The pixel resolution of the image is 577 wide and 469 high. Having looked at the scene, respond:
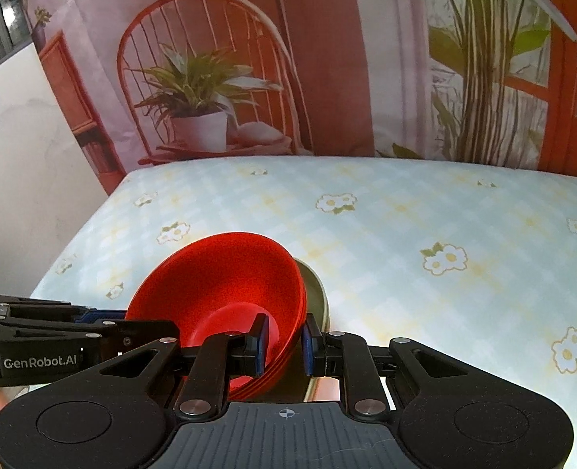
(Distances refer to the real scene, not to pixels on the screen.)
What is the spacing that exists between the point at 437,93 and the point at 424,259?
0.272 m

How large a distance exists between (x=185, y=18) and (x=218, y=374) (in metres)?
0.549

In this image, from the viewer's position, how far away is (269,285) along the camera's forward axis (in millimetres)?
184

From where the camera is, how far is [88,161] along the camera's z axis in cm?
77.7

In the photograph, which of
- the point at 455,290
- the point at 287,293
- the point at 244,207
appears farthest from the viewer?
the point at 244,207

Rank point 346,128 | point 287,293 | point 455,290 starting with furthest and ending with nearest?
1. point 346,128
2. point 455,290
3. point 287,293

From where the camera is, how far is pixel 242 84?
465 mm

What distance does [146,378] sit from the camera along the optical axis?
61mm

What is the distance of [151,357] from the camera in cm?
7.7

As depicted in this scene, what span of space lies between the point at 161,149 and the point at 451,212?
24.57 inches

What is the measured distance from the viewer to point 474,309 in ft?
0.659

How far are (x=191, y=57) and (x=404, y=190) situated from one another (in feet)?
1.408

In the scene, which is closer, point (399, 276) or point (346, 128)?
point (399, 276)

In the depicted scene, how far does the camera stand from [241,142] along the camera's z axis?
55.6 cm

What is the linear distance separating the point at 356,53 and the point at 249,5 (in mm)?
181

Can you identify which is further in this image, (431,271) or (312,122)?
(312,122)

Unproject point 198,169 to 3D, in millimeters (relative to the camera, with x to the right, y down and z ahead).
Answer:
(-154, -113, 489)

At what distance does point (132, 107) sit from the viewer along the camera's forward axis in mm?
578

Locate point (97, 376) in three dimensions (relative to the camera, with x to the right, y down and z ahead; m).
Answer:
(-0.048, 0.035, 0.057)

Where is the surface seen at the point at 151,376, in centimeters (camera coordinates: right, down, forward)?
(-3.4, 3.5, 6.3)

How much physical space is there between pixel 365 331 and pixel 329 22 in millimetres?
401

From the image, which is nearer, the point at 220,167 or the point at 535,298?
the point at 535,298

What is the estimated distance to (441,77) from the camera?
0.344m
